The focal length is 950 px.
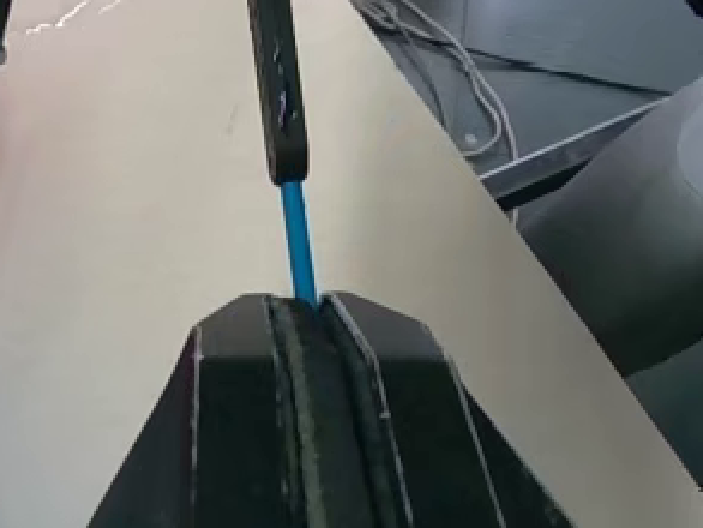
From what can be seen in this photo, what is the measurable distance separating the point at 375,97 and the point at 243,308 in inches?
9.82

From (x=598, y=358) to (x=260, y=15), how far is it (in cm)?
19.8

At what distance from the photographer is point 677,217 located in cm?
43.5

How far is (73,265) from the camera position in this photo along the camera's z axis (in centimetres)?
27.6

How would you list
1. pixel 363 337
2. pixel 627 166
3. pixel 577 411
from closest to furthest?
pixel 363 337, pixel 577 411, pixel 627 166

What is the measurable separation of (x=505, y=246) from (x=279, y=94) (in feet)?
0.664

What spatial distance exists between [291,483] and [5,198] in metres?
0.250

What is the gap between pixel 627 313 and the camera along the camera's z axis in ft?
1.504

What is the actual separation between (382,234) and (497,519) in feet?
0.761

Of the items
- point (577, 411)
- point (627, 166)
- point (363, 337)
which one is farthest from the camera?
point (627, 166)

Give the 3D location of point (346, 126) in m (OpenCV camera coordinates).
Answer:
(-0.002, -0.046, 0.316)

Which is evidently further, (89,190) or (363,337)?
(89,190)

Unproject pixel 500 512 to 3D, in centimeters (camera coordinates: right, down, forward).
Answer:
(1.0, 1.6, 6.3)

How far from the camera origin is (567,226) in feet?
1.566

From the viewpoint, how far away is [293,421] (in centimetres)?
6.8

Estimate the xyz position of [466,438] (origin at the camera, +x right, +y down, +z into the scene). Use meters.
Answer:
(0.008, 0.012, 0.067)

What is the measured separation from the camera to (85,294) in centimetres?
27.1

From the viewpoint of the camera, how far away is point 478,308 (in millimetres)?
281

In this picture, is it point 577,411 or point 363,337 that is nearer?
point 363,337

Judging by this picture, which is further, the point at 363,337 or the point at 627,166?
the point at 627,166

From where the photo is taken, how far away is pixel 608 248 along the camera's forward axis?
46.0cm

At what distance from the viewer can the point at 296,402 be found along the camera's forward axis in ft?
0.229

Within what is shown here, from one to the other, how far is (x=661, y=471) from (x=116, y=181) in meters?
0.180
